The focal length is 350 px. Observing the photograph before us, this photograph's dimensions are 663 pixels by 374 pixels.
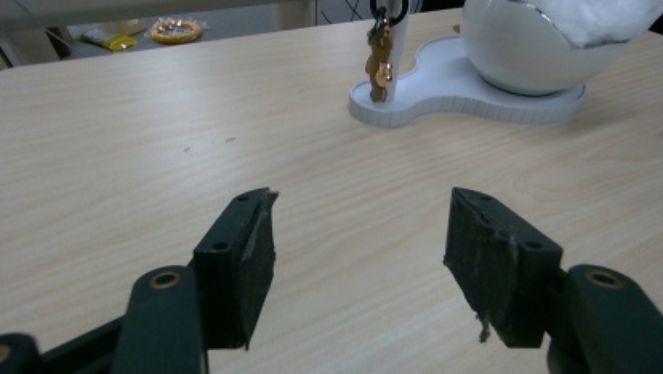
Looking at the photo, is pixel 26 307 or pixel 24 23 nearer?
pixel 26 307

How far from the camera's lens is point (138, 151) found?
0.258m

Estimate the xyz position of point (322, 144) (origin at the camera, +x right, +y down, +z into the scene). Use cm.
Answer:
(-0.7, -3.3, 27.4)

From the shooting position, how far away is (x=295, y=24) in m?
1.709

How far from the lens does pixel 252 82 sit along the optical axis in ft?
1.120

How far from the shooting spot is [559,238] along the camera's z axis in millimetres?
215

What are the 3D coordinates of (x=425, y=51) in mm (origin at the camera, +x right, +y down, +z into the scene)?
(103, -149, 382)

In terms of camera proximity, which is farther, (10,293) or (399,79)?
(399,79)

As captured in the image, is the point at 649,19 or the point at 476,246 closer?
the point at 476,246

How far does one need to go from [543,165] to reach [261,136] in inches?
8.73

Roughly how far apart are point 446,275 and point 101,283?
0.184 m

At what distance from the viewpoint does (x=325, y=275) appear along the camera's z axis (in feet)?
0.622

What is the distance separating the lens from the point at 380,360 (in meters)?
0.159

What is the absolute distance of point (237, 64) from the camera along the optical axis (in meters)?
0.368

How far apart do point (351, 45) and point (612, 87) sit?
29.0cm

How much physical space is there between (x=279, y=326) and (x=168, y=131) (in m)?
0.188

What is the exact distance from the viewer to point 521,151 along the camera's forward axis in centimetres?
28.0

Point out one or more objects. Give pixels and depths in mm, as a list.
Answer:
- small gold keychain (380, 58): 272 mm
